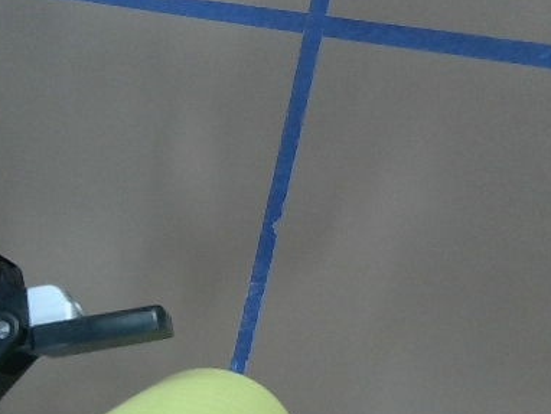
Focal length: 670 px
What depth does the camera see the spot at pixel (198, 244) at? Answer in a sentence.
Relative to the camera, the spot at pixel (198, 244) sits at a depth of 15 in.

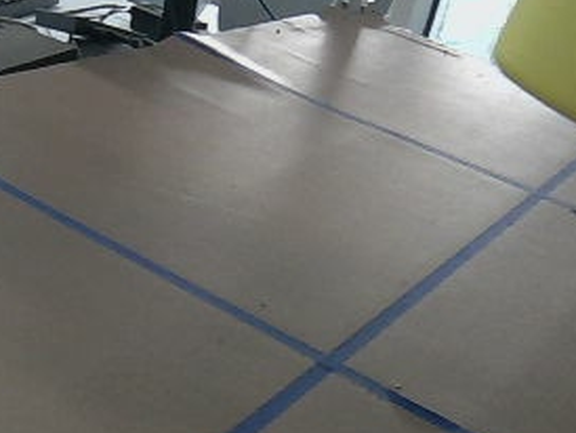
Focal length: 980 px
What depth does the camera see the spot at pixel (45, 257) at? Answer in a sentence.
Relative to the camera, the spot at pixel (45, 257) sits at a depth of 22 in.

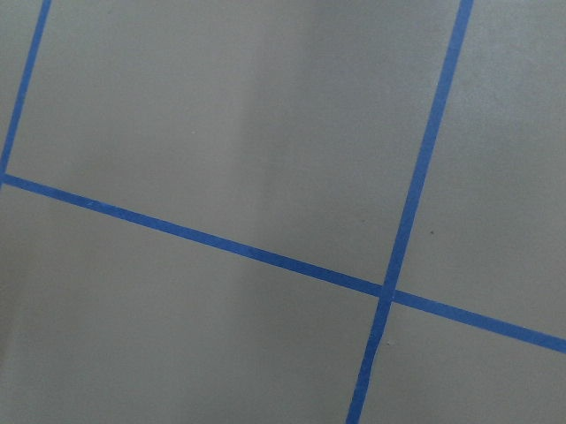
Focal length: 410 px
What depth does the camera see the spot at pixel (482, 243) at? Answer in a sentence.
Relative to the camera, the spot at pixel (482, 243) sits at a depth of 13 in.

